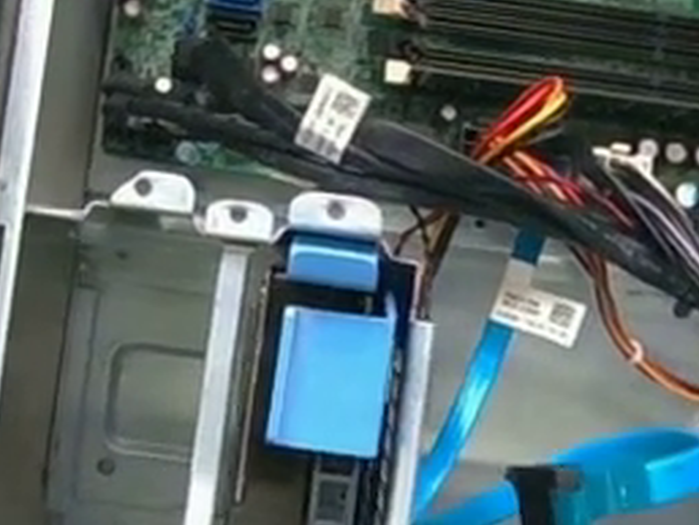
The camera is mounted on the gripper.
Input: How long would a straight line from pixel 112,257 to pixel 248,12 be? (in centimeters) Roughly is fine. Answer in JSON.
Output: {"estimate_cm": 9}
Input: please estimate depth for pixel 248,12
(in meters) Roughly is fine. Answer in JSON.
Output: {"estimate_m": 0.34}
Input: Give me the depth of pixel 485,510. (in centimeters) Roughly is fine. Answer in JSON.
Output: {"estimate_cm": 25}
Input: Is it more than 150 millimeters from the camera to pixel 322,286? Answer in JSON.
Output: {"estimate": true}
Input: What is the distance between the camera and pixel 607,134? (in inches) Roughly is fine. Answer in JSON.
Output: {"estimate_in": 13}
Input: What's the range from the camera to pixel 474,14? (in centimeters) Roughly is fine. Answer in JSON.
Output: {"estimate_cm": 33}
